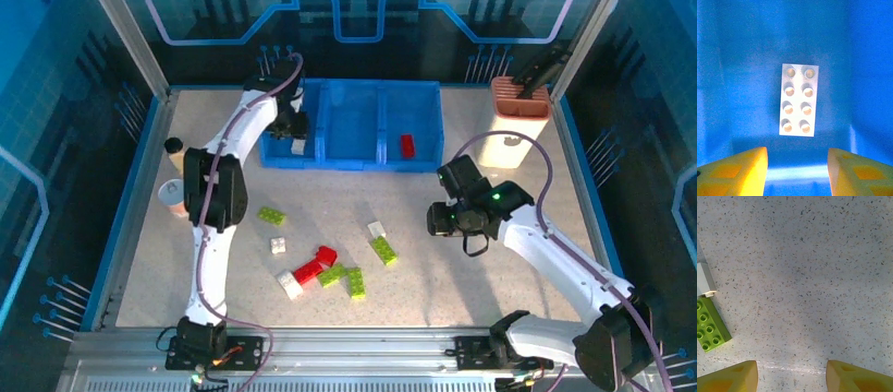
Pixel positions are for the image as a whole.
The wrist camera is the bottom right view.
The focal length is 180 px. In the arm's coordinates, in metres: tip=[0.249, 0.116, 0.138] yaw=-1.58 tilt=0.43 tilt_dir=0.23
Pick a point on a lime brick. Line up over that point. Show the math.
Lime brick: pixel (706, 325)
Spot straight below the gripper: (802, 327)
Offset right in the image ≈ -0.117 m
Offset up in the image ≈ 0.005 m
Image right, in the arm's axes = (cos(yaw), sin(yaw)) = (cos(-1.58), sin(-1.58)) = (-0.009, -1.000)
Image up, in the arm's axes = (-sin(yaw), cos(yaw)) = (1.000, -0.009)
Move = offset right × image right + offset up × image up = -0.117 × (-0.009, -1.000) + 0.005 × (1.000, -0.009) = (0.006, 0.117) m
Goal = tip + move = (0.249, 0.116) + (0.006, 0.117) = (0.255, 0.233) m
Length of the move = √(0.006² + 0.117²) = 0.117 m
Lined up before moving (within 0.02 m)? 0.117 ≥ 0.02, so no
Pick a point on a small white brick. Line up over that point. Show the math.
Small white brick: pixel (697, 279)
Spot straight below the gripper: (802, 327)
Offset right in the image ≈ -0.129 m
Offset up in the image ≈ 0.062 m
Image right, in the arm's axes = (cos(yaw), sin(yaw)) = (cos(-1.58), sin(-1.58)) = (-0.009, -1.000)
Image up, in the arm's axes = (-sin(yaw), cos(yaw)) = (1.000, -0.009)
Move = offset right × image right + offset up × image up = -0.129 × (-0.009, -1.000) + 0.062 × (1.000, -0.009) = (0.063, 0.128) m
Goal = tip + move = (0.249, 0.116) + (0.063, 0.128) = (0.312, 0.244) m
Length of the move = √(0.063² + 0.128²) = 0.143 m
Lined up before moving (within 0.02 m)? 0.143 ≥ 0.02, so no
